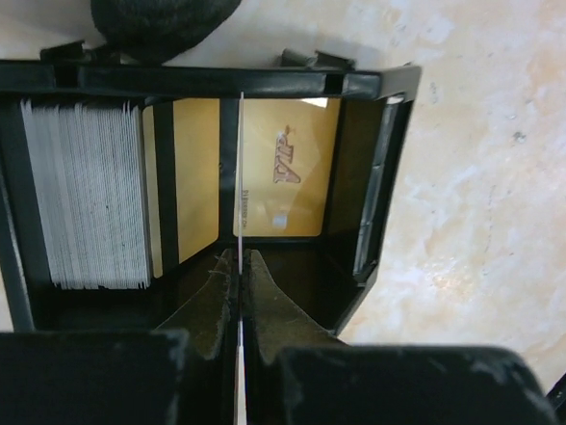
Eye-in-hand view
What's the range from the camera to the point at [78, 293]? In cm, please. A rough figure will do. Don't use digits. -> Nineteen centimetres.
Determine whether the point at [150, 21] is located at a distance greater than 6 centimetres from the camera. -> Yes.
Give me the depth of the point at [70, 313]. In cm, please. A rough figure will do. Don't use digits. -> Eighteen centimetres.
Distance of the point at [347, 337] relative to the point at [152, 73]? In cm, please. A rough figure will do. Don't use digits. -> Twenty-four centimetres.
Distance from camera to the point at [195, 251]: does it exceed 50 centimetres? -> No.
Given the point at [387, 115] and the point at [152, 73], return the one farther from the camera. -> The point at [387, 115].
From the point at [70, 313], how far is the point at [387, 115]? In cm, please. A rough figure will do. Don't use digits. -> Seventeen centimetres.
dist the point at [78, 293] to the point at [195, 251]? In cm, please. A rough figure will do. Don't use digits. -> Seven centimetres.
